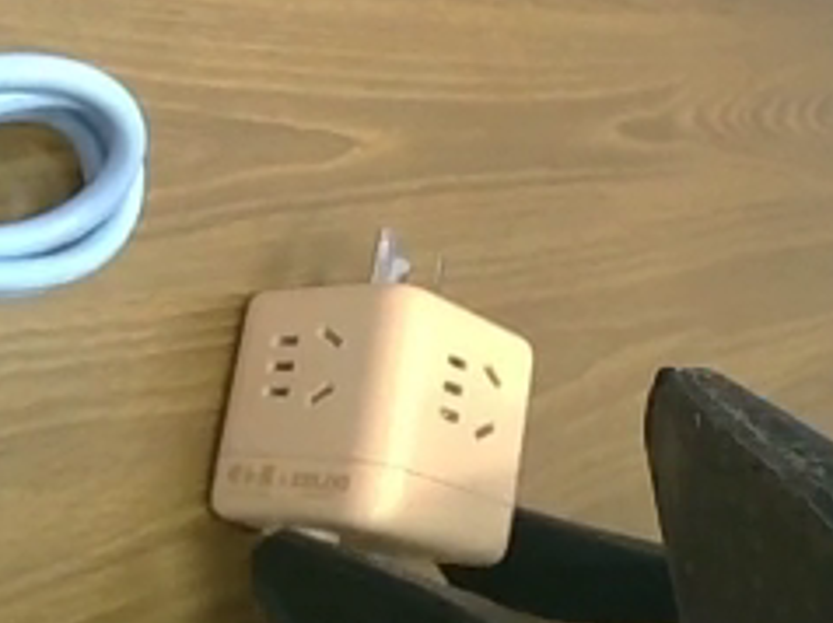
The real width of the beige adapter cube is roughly 7.3 cm.
